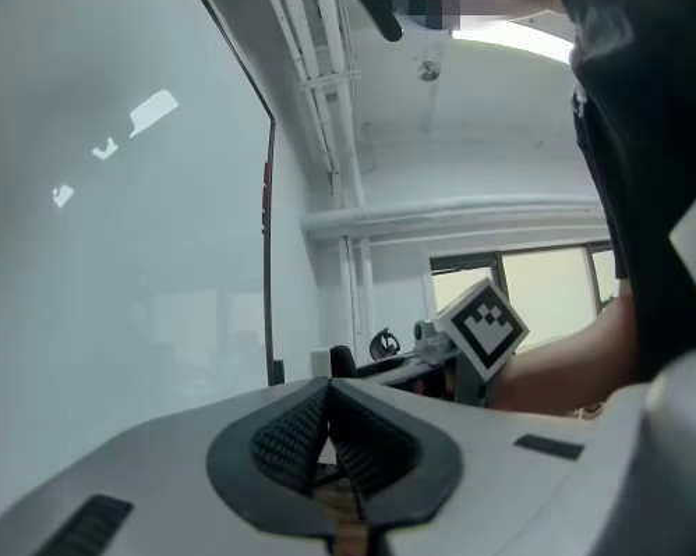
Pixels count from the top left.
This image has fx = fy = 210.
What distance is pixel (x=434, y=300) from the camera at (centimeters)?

207.8

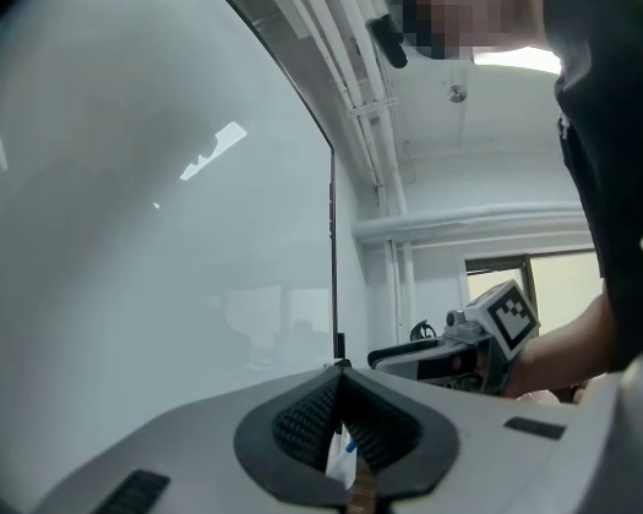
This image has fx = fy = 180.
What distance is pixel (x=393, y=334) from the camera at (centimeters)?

167.7

